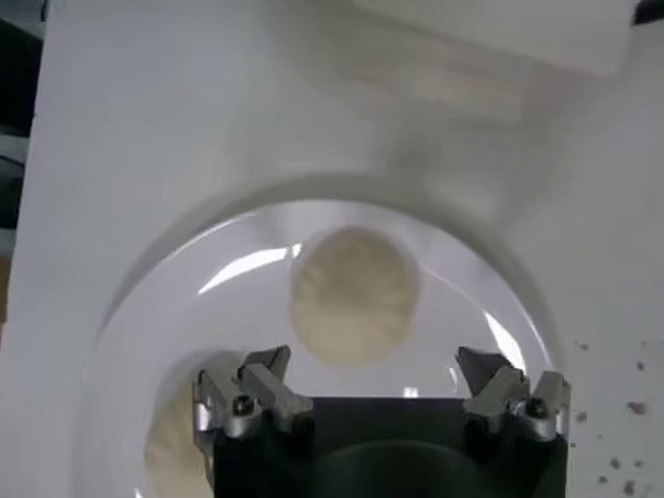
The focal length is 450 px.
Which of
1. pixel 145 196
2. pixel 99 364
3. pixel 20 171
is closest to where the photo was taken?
pixel 99 364

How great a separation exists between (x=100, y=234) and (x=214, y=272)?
0.288ft

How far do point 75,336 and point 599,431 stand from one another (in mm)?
369

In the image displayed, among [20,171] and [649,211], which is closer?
[649,211]

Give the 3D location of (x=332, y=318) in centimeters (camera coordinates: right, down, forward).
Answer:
(0.0, 4.7, 30.3)

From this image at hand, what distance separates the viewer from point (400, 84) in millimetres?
318

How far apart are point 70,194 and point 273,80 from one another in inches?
6.33

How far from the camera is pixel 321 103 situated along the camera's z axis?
0.32 meters

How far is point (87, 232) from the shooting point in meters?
0.32

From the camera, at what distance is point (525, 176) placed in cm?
31.3

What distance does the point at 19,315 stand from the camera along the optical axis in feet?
1.02

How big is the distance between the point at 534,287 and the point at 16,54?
2.794 feet

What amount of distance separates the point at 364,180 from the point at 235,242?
9.8 centimetres

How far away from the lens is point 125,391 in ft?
0.96

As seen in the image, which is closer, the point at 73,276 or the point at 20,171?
the point at 73,276

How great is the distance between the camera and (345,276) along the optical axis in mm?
300

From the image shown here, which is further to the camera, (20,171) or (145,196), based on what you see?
(20,171)

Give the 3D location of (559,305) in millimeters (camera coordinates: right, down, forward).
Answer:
(160, 39, 307)

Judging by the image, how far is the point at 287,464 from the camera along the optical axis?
5.29 inches

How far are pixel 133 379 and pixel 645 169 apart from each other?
0.38 meters

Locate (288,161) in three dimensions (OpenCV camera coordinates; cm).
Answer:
(-3.0, -6.1, 31.6)

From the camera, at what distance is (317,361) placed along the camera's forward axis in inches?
11.94

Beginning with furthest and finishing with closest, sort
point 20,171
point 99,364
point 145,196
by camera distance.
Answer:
1. point 20,171
2. point 145,196
3. point 99,364
